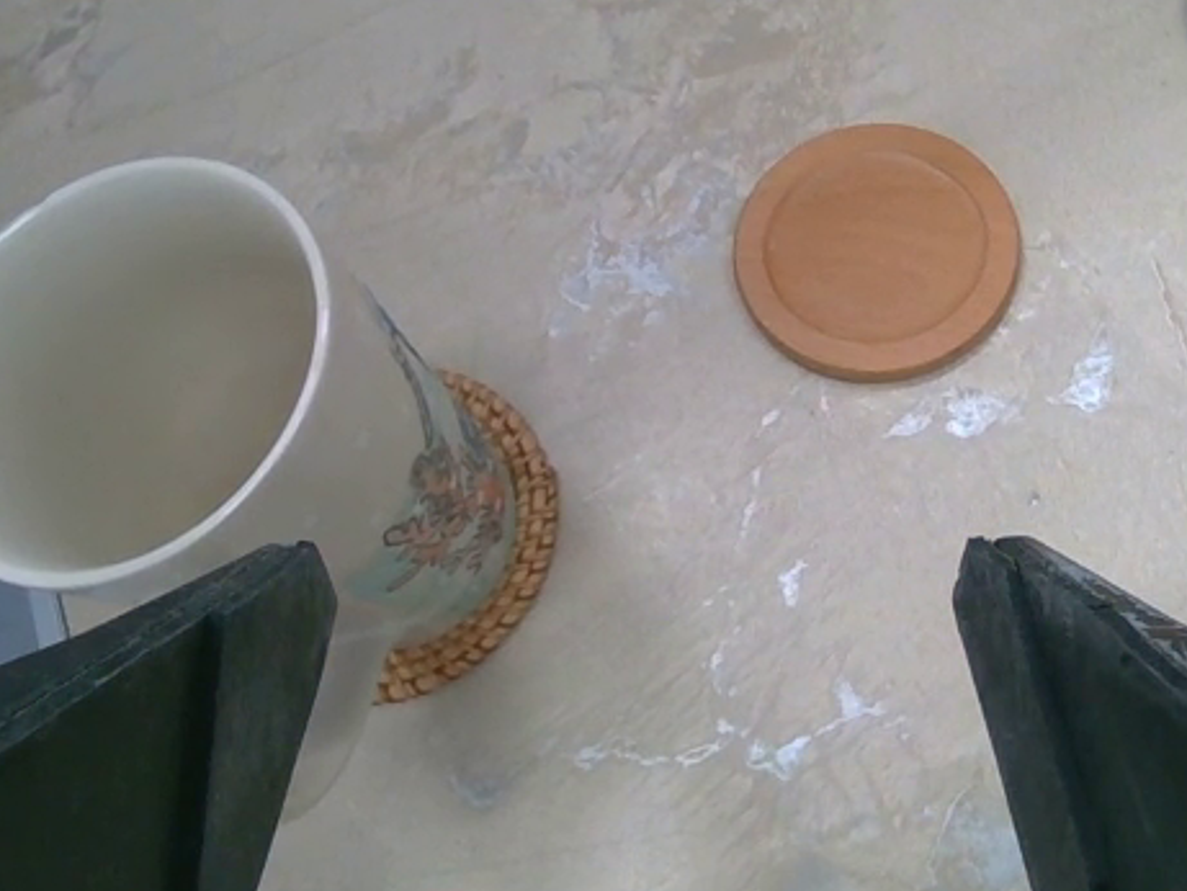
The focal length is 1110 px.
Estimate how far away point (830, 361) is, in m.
0.34
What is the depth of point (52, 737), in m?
0.09
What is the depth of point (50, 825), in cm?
8.7
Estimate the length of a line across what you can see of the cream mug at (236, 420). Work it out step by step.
True span ≈ 7.6 cm
Edge pixels: (91, 593), (354, 280)
Span in the image = sqrt((354 - 91)^2 + (593 - 280)^2) = 409 px
